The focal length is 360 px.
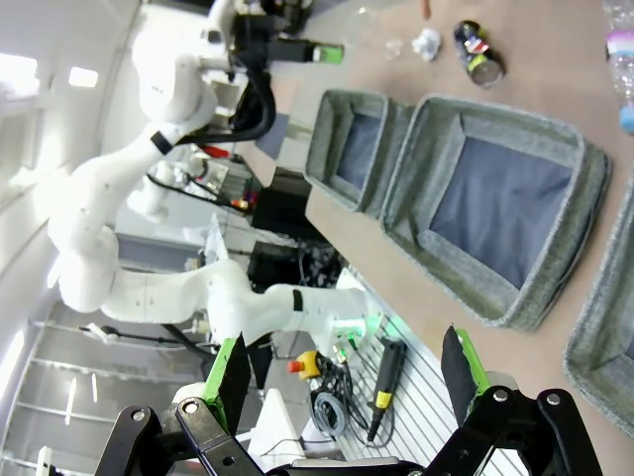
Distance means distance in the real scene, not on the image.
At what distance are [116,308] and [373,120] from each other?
655mm

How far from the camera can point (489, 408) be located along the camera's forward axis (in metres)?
0.092

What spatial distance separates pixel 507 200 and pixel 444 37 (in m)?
0.360

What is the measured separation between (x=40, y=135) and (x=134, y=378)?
2.487 metres

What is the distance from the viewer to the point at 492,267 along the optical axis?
1.414 feet

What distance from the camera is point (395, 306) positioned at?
1.984 feet

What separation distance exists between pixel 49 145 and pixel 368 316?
358.3cm

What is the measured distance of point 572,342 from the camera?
0.807 ft

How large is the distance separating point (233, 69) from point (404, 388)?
71.1 cm

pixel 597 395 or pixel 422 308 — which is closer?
pixel 597 395

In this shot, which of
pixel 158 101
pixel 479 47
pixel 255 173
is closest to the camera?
pixel 479 47

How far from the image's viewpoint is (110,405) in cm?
270.9

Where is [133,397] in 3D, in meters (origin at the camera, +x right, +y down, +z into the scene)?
(-1.715, 1.409, 2.900)

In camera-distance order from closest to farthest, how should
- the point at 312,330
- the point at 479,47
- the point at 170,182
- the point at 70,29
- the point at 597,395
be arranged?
the point at 597,395 → the point at 479,47 → the point at 312,330 → the point at 170,182 → the point at 70,29

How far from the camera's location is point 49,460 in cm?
35.6

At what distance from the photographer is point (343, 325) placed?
0.878m

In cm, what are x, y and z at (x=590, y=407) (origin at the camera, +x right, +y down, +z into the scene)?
(28.4, 16.7, 27.2)

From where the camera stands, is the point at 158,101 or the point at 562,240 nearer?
the point at 562,240

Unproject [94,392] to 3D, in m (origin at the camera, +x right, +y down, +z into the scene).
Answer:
(-2.041, 1.341, 2.715)

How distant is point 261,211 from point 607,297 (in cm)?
178.7

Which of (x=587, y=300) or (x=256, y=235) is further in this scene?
(x=256, y=235)

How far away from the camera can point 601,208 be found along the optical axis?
0.300 meters

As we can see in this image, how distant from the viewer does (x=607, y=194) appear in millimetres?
294
